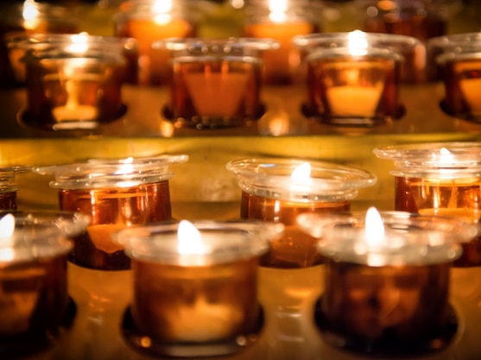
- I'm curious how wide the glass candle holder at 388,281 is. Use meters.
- approx. 0.073 m
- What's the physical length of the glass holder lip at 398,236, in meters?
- approx. 0.075 m
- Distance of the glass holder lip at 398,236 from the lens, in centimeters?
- approx. 35.8 cm
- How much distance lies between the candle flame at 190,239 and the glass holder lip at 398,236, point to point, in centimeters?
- approx. 8.8 cm
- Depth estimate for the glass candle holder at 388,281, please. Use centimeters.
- approx. 33.6 cm
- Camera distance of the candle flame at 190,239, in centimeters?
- approx. 35.1 cm
